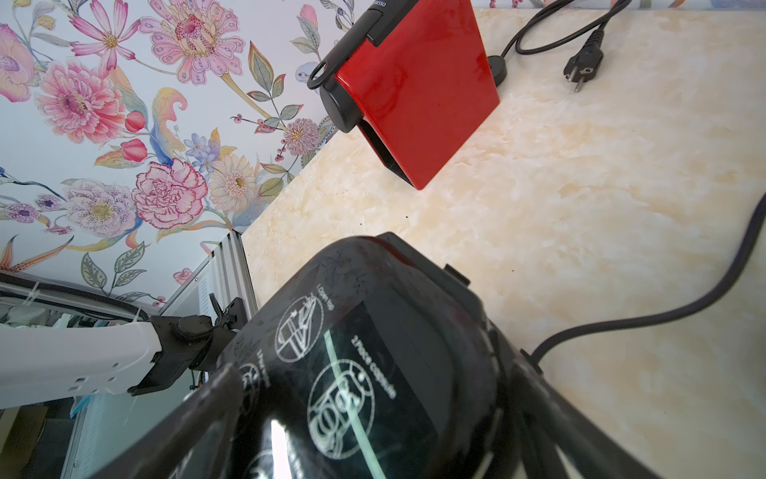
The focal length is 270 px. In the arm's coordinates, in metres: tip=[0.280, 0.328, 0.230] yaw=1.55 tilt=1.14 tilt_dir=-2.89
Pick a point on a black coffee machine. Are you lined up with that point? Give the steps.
Black coffee machine: pixel (371, 378)
Where the gripper would land if lowered straight down: (375, 382)
Gap right in the picture ~ 0.009 m
Gap up in the picture ~ -0.002 m
Picture right, in the arm's axes = (cos(yaw), sin(yaw)) = (cos(1.55), sin(1.55)) = (0.021, 1.000)
Picture up, in the arm's axes = (-sin(yaw), cos(yaw)) = (-1.000, 0.021)
Move = gap right * picture right + gap up * picture up = 0.009 * (0.021, 1.000) + (-0.002) * (-1.000, 0.021) = (0.002, 0.009) m
Target = tip + move = (0.280, 0.328) + (0.002, 0.009) = (0.282, 0.337) m
Distance to move = sqrt(0.002**2 + 0.009**2) = 0.009 m
Lined up (within 0.02 m)? 0.009 < 0.02, so yes
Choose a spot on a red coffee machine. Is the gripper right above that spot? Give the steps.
Red coffee machine: pixel (405, 82)
Where the gripper would land if lowered straight down: (375, 382)
Gap right in the picture ~ -0.004 m
Gap up in the picture ~ 0.314 m
Picture right, in the arm's axes = (cos(yaw), sin(yaw)) = (cos(1.55), sin(1.55)) = (0.021, 1.000)
Picture up, in the arm's axes = (-sin(yaw), cos(yaw)) = (-1.000, 0.021)
Move = gap right * picture right + gap up * picture up = -0.004 * (0.021, 1.000) + 0.314 * (-1.000, 0.021) = (-0.314, 0.003) m
Target = tip + move = (0.280, 0.328) + (-0.314, 0.003) = (-0.034, 0.331) m
Distance to move = sqrt((-0.314)**2 + 0.003**2) = 0.314 m
Lined up (within 0.02 m)? 0.314 >= 0.02, so no
